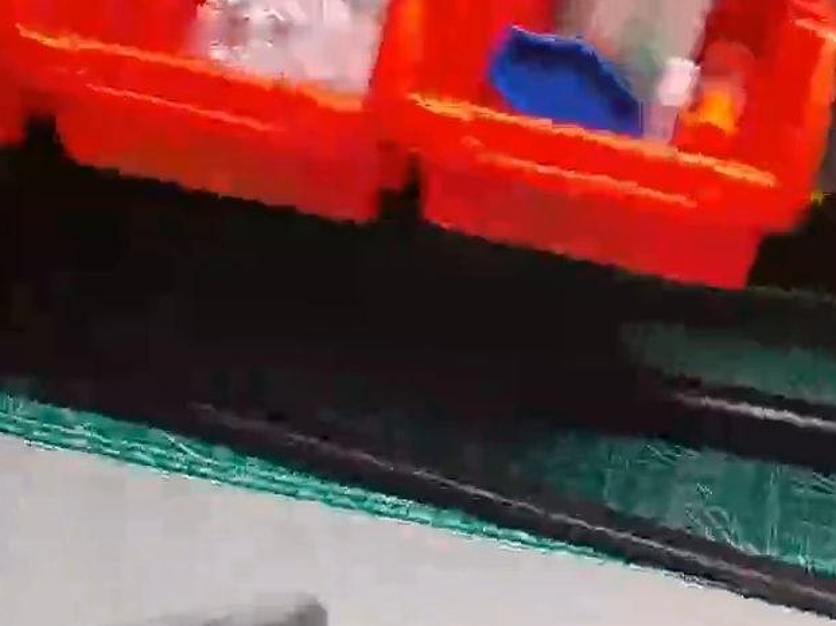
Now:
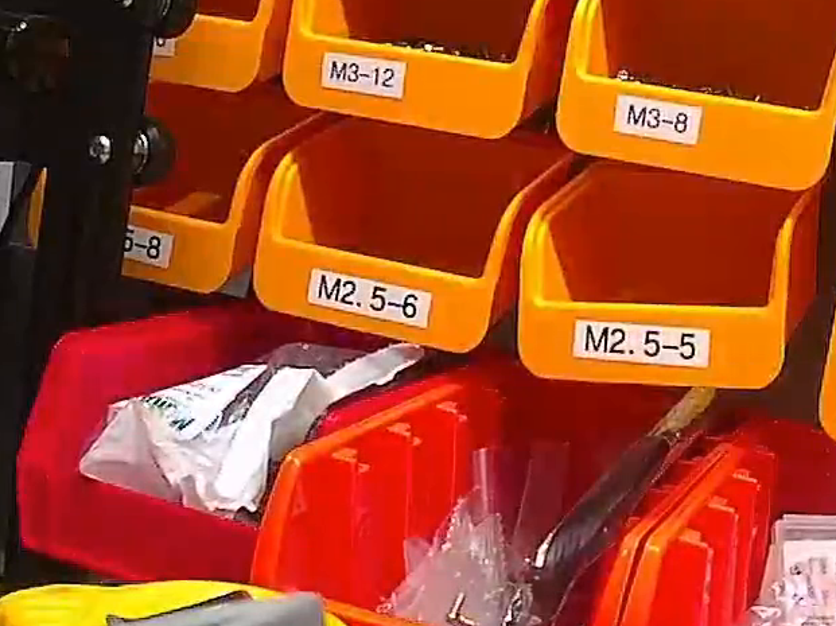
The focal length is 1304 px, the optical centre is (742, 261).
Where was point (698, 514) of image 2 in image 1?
out of view
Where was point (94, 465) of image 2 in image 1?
out of view
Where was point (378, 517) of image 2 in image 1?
out of view
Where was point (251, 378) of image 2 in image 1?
out of view
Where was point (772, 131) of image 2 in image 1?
out of view
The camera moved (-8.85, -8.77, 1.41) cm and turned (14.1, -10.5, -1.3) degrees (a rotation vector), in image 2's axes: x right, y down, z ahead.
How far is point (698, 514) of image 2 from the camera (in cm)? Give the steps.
Match in image 1: out of view, so can't triangulate
Depth ~ 36.0 cm
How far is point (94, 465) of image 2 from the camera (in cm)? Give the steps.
Match in image 1: out of view, so can't triangulate
Depth ~ 38.2 cm
